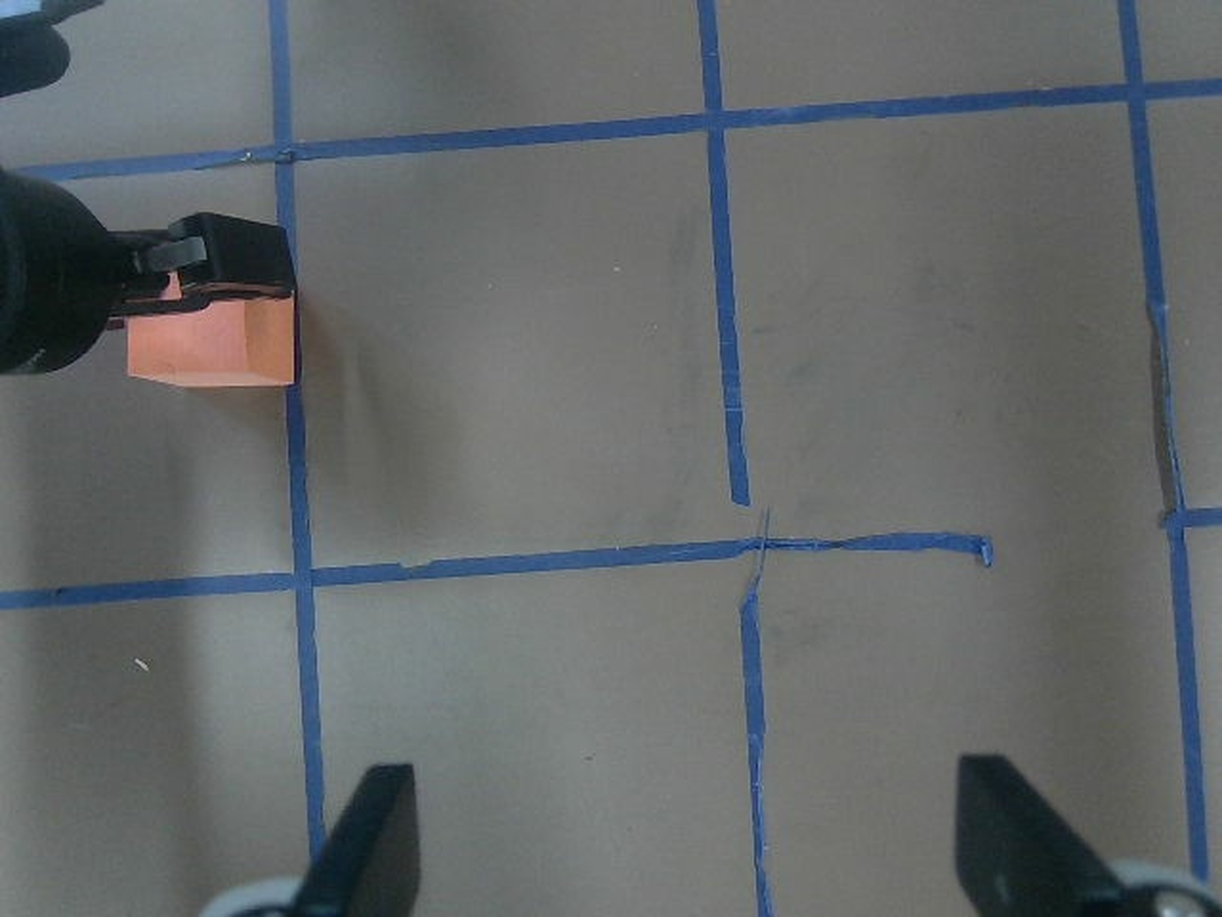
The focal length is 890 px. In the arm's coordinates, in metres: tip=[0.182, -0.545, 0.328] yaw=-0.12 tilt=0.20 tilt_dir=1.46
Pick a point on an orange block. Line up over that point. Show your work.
Orange block: at (235, 342)
Spot straight below the gripper: (646, 621)
Offset right in the image ≈ -0.199 m
Offset up in the image ≈ 0.144 m
Image right, in the arm's axes = (cos(yaw), sin(yaw)) = (cos(-0.12), sin(-0.12)) = (0.993, -0.120)
Image up, in the arm's axes = (-sin(yaw), cos(yaw)) = (0.120, 0.993)
Move = offset right × image right + offset up × image up = -0.199 × (0.993, -0.120) + 0.144 × (0.120, 0.993) = (-0.180, 0.167) m
New position = tip + move = (0.182, -0.545) + (-0.180, 0.167) = (0.002, -0.378) m
Distance to move = √((-0.180)² + 0.167²) = 0.246 m
Lined up already (within 0.02 m)? 0.246 ≥ 0.02, so no
